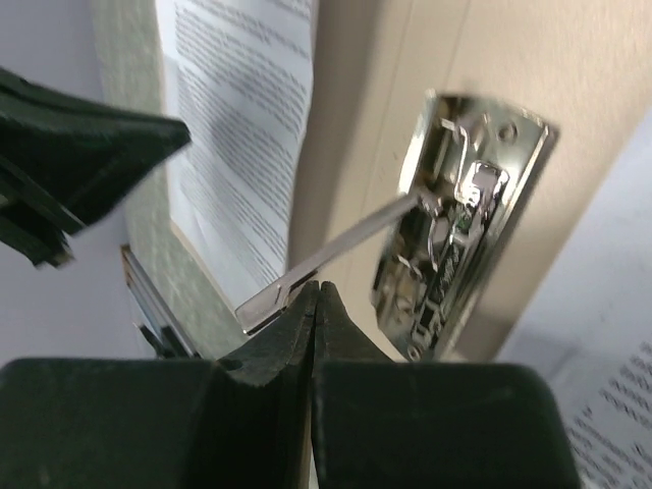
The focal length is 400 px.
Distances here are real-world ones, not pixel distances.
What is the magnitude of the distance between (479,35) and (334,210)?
8.9cm

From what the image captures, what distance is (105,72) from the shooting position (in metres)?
0.46

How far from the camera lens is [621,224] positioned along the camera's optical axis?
9.1 centimetres

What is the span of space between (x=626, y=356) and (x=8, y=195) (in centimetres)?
23.0

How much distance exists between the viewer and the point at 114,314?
26.01 inches

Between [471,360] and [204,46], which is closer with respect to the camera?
[471,360]

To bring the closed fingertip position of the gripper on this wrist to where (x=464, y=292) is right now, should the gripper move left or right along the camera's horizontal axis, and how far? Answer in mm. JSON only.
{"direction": "right", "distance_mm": 47}

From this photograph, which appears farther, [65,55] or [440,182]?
[65,55]

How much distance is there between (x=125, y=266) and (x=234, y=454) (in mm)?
670

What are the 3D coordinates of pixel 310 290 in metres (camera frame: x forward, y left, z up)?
(0.130, 0.008, -0.016)

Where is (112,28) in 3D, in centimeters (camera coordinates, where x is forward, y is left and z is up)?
(39.2, 21.9, 21.2)

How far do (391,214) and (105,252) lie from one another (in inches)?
23.57

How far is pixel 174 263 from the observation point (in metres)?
0.41

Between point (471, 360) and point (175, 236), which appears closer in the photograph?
point (471, 360)

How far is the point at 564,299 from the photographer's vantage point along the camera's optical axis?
105 millimetres

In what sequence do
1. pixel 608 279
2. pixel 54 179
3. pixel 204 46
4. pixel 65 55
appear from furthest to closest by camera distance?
pixel 65 55, pixel 204 46, pixel 54 179, pixel 608 279

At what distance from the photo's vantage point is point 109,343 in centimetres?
67.7

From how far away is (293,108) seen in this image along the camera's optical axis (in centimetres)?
17.6

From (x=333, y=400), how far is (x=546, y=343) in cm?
10.1

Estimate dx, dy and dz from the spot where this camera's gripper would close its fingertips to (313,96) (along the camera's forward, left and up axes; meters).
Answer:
(0.018, 0.003, 0.080)

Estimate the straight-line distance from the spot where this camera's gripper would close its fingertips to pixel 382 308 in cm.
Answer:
3.0

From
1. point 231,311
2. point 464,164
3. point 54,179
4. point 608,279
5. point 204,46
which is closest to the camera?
point 608,279

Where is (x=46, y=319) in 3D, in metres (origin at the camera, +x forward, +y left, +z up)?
(0.593, 0.431, -0.115)

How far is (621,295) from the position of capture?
9.4 cm

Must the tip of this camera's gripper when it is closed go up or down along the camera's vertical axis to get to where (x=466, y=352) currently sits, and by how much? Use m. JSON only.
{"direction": "down", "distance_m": 0.019}

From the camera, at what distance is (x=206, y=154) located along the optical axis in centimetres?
27.3

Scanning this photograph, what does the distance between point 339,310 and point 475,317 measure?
4.7cm
